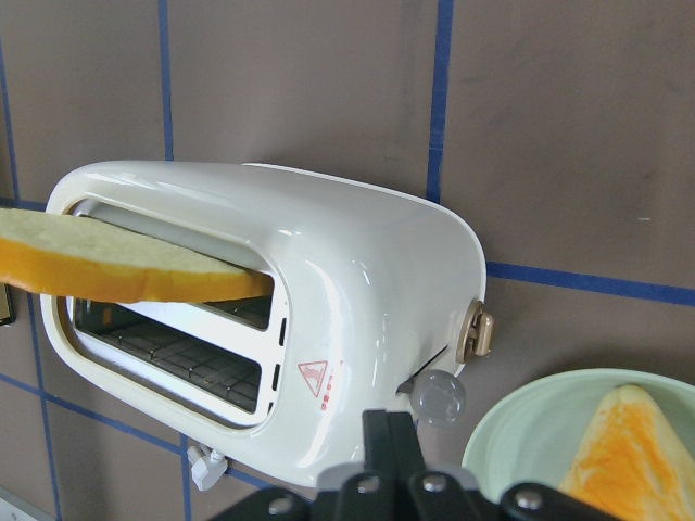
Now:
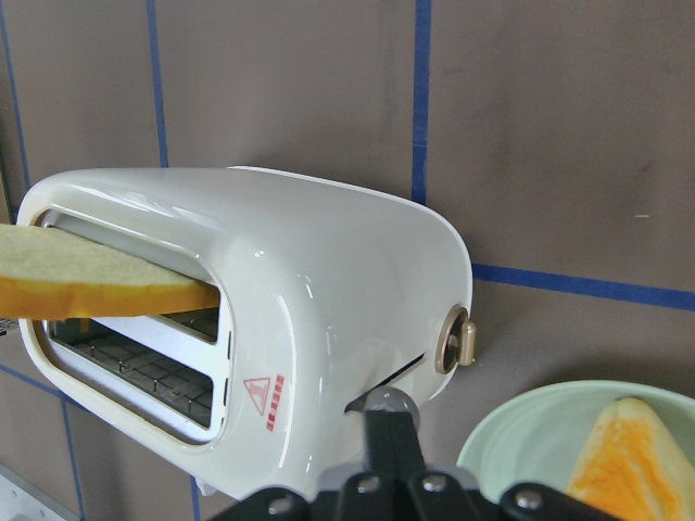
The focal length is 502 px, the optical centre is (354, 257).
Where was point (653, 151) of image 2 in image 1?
[655, 160]
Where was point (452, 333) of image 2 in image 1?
[472, 325]
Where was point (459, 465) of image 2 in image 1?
[468, 451]
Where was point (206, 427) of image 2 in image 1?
[251, 411]
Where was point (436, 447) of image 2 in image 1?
[444, 436]
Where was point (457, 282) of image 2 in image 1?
[475, 278]
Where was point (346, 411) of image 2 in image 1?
[397, 393]
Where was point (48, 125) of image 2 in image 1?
[41, 116]
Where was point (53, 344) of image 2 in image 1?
[79, 334]
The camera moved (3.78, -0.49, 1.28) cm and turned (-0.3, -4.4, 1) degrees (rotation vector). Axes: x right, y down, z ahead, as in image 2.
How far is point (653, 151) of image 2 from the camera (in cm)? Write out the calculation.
Same point in image 1: (655, 160)
Lens distortion: small
With the camera's turn undone = (655, 160) rotated by (0.3, 4.4, -1) degrees = (709, 146)
Shift in x = 709 - 653 = 56 px
Pixels from centre = 709 - 354 = 355 px
Depth = (focal length · move right - pixels from centre · move ahead) / shift = (502 · 3.78 - 355 · 1.28) / 56 = (1897.56 - 454.4) / 56 = 1443.16 / 56 = 25.8 cm
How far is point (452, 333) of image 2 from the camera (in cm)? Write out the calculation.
Same point in image 1: (472, 325)
Lens distortion: small
With the camera's turn undone = (472, 325) rotated by (0.3, 4.4, -1) degrees = (515, 321)
Shift in x = 515 - 452 = 63 px
Pixels from centre = 515 - 354 = 161 px
Depth = (focal length · move right - pixels from centre · move ahead) / shift = (502 · 3.78 - 161 · 1.28) / 63 = (1897.56 - 206.08) / 63 = 1691.48 / 63 = 26.8 cm
